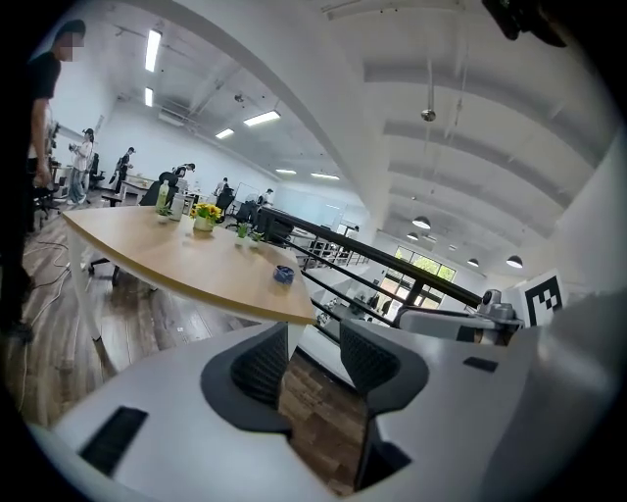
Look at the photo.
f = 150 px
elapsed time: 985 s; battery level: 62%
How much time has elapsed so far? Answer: 985 s
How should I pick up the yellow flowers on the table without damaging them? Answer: Hold the pot, not the blooms.
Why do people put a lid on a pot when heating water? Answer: It traps heat, so water boils faster.
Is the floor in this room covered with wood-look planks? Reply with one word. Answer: Yes
the surface at 332,152 vs the surface at 372,156, which is further away Answer: the surface at 372,156
Which sits in front relative to the camera, the blue roll seen at 282,275 or the surface at 223,300? Answer: the surface at 223,300
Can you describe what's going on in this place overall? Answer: This is a bright, open workspace with white walls, a high ceiling and a wood-look floor, seen through a wide fisheye lens. A light wooden table with a few items on it stands beside a dark railing, and several people are standing around in the background. Two dark gripper fingers are visible close to the camera.
